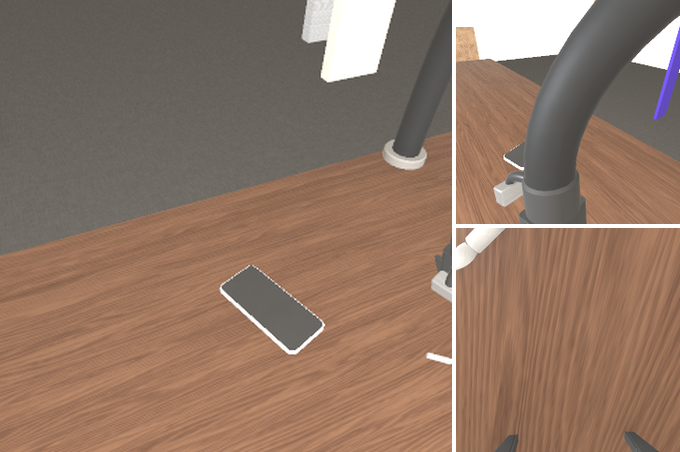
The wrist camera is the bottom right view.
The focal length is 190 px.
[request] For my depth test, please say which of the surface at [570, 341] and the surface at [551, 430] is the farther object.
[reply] the surface at [551, 430]
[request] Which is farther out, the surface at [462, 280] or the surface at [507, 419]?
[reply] the surface at [507, 419]
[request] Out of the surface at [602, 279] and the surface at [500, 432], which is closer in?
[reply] the surface at [602, 279]
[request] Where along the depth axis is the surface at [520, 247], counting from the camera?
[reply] approx. 88 mm
